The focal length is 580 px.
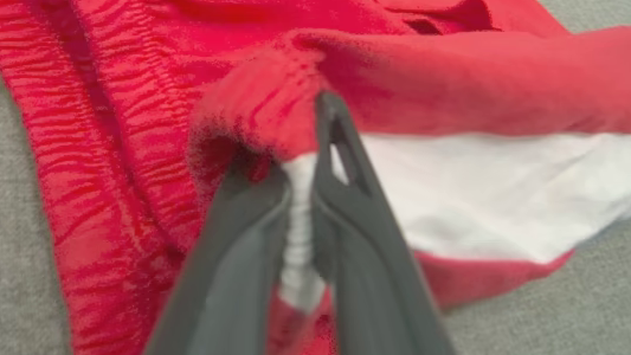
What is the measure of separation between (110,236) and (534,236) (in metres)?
0.128

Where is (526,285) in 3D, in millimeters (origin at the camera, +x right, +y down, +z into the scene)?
(66, 33, 190)

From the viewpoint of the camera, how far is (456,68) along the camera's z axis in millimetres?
154

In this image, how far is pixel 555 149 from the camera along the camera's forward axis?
0.633 feet

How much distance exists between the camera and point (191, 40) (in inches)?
6.06

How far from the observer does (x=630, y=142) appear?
8.43 inches

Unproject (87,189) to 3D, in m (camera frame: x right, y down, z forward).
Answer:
(-0.052, 0.003, 0.131)

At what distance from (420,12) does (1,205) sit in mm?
163

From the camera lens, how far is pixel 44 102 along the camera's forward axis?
13.3 cm

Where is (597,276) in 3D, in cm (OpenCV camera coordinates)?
(9.7, 3.3, 21.0)

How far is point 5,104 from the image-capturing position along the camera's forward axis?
0.130 meters

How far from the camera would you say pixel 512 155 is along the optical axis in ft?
0.602

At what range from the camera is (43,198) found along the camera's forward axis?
0.414ft

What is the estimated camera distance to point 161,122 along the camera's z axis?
0.459 feet
